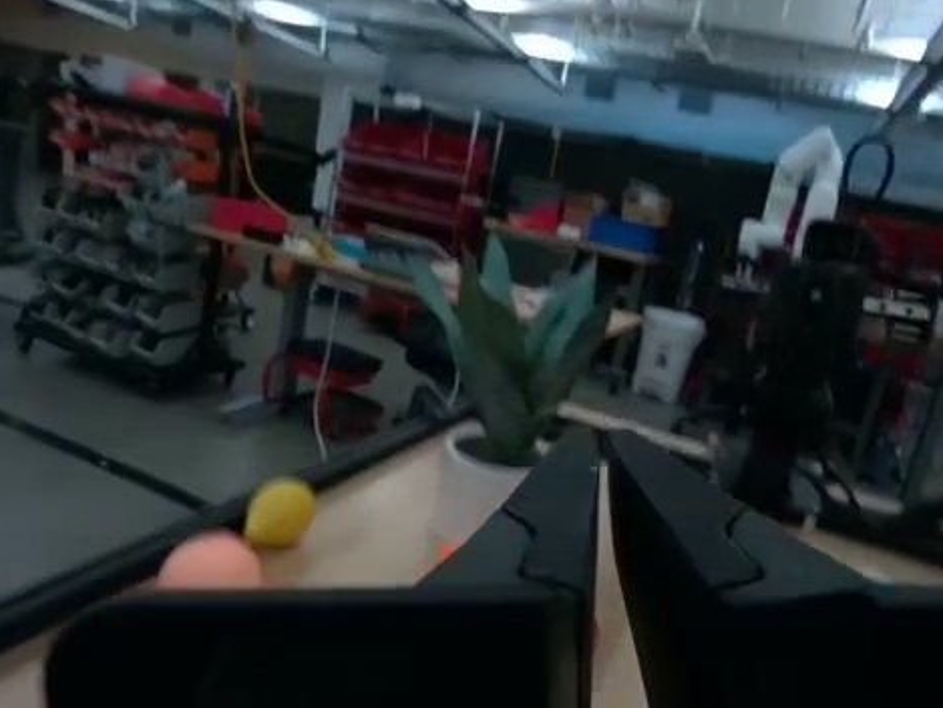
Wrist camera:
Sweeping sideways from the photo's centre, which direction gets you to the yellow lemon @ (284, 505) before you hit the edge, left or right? left
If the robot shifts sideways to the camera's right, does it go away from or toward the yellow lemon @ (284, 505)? away from
